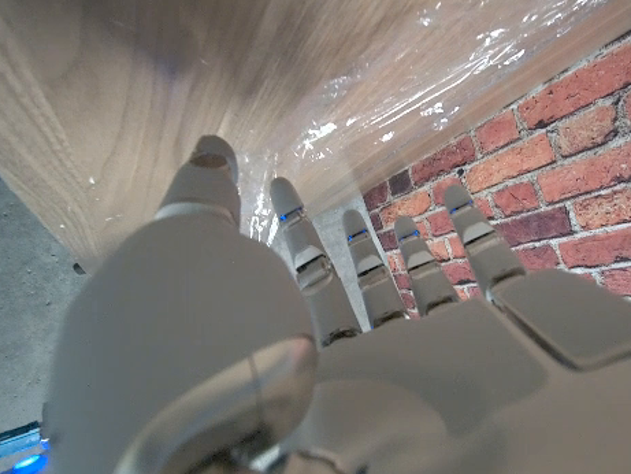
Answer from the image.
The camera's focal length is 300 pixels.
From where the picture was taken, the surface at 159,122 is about 18 cm away.
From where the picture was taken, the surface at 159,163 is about 22 cm away.
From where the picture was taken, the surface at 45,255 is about 71 cm away.
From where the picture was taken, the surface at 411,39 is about 20 cm away.
